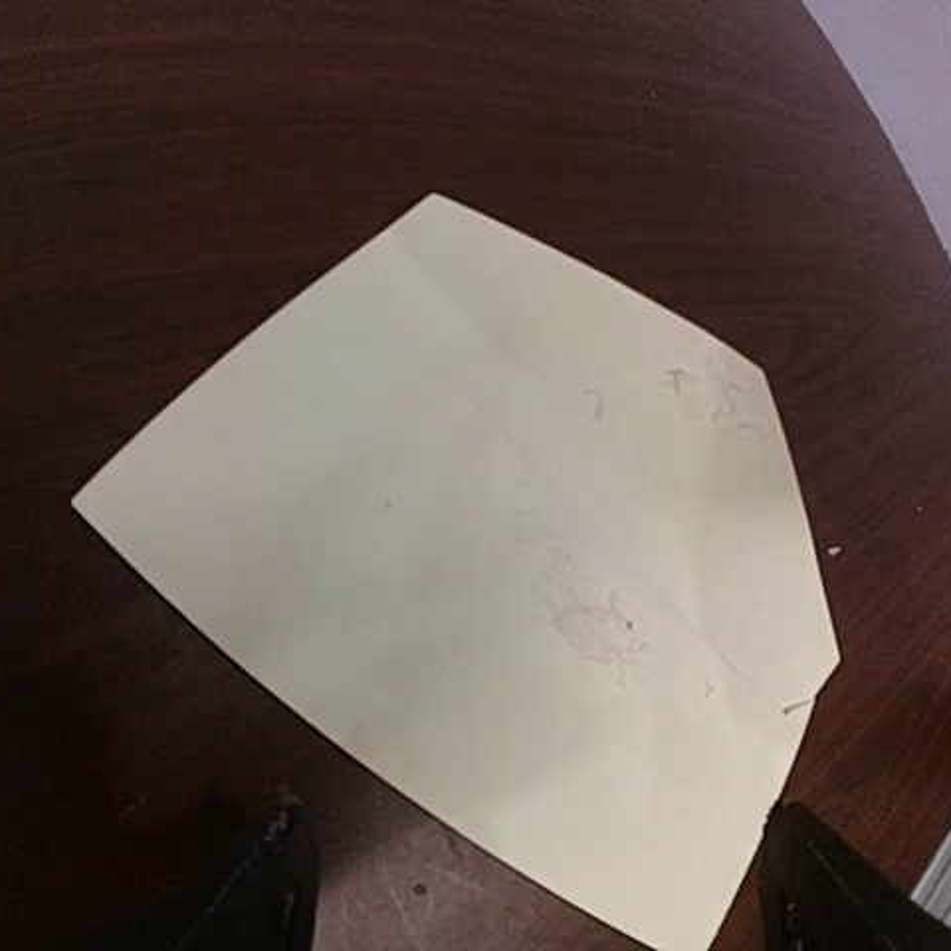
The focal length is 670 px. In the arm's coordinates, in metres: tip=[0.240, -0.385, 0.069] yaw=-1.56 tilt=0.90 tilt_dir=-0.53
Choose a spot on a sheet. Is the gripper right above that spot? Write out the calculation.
Sheet: at (478, 504)
Going straight down, the gripper lands at: (394, 791)
Offset right in the image ~ 0.020 m
Offset up in the image ~ 0.073 m
Image right, in the arm's axes = (cos(yaw), sin(yaw)) = (cos(-1.56), sin(-1.56)) = (0.011, -1.000)
Image up, in the arm's axes = (-sin(yaw), cos(yaw)) = (1.000, 0.011)
Move = offset right * image right + offset up * image up = 0.020 * (0.011, -1.000) + 0.073 * (1.000, 0.011) = (0.073, -0.019) m
New position = tip + move = (0.240, -0.385) + (0.073, -0.019) = (0.313, -0.404) m
Length of the move = sqrt(0.073**2 + (-0.019)**2) = 0.075 m
Lined up (within 0.02 m)? 0.075 >= 0.02, so no
